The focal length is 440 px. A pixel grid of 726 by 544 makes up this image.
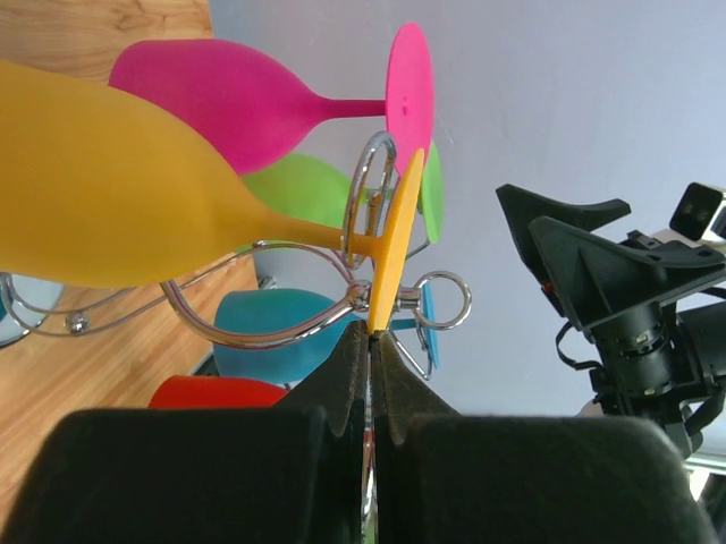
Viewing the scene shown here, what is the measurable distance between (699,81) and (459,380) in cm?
58.9

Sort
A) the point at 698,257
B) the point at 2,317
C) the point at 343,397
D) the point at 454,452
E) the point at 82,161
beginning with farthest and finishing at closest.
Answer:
1. the point at 2,317
2. the point at 698,257
3. the point at 82,161
4. the point at 343,397
5. the point at 454,452

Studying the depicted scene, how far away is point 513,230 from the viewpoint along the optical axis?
389 millimetres

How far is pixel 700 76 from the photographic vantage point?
544 mm

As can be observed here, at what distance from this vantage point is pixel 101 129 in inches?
4.57

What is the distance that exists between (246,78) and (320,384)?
0.644 ft

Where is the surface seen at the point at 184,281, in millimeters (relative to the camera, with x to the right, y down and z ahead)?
(-246, 7, 584)

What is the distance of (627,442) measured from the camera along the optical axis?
3.3 cm

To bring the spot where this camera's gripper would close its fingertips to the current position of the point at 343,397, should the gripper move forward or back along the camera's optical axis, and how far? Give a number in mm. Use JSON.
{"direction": "back", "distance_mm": 65}

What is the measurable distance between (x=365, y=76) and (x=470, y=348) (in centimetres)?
49.3

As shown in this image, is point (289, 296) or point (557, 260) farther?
point (289, 296)

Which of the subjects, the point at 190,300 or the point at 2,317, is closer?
the point at 2,317

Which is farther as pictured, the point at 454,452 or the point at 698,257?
the point at 698,257

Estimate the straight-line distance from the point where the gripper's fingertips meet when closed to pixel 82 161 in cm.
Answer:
9.5

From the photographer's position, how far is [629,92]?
0.570m

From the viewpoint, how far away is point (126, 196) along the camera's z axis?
0.391 ft

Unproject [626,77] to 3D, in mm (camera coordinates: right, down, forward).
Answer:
(330, -256, 563)

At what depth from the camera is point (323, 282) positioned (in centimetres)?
83.0

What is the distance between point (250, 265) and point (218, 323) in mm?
426

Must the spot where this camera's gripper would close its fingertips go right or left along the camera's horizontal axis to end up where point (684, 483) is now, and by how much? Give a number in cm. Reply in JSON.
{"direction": "right", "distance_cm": 2.3}

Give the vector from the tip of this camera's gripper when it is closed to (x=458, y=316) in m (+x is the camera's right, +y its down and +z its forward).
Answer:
(0.052, 0.005, 0.106)

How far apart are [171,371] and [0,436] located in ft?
0.703

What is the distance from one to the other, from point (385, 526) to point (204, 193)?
107mm

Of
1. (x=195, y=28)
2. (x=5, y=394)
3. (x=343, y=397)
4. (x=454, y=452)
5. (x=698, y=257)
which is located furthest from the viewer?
(x=195, y=28)

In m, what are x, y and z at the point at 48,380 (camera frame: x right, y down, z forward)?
(-0.295, 0.096, 0.401)

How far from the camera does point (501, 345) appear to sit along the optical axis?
0.791 metres

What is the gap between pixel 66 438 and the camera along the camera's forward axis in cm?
3.3
